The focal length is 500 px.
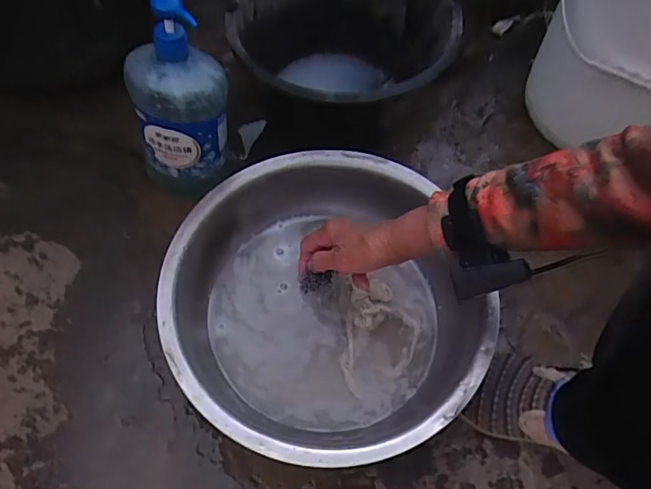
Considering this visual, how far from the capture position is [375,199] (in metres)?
0.633

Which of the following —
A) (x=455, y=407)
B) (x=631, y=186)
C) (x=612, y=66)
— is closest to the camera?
(x=631, y=186)

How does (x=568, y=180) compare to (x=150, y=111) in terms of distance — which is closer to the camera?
(x=568, y=180)

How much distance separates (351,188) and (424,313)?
0.592ft

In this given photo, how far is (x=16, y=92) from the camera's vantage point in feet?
2.565

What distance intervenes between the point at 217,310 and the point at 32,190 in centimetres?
31.9

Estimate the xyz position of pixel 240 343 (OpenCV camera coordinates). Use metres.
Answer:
(-0.099, 0.115, 0.588)

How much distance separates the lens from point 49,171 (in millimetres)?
712

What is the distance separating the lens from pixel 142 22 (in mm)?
727

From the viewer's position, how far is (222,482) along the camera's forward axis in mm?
534

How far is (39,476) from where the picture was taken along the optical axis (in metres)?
0.516

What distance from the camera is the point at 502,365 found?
22.17 inches

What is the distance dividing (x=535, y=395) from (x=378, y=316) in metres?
0.194

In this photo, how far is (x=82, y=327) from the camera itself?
23.68 inches

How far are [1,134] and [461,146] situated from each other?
0.671 metres

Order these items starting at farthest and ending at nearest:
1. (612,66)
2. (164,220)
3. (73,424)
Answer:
1. (164,220)
2. (612,66)
3. (73,424)

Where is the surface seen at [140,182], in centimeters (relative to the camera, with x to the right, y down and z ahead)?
(-26.6, -8.9, 72.7)

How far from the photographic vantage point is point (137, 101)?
0.587m

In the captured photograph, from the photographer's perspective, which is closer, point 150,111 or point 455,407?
point 455,407

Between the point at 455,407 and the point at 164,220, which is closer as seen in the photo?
the point at 455,407

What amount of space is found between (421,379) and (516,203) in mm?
252

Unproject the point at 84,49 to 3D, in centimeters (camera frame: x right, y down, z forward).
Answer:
(-34.7, -28.0, 72.7)

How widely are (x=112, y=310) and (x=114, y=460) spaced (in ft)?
0.569
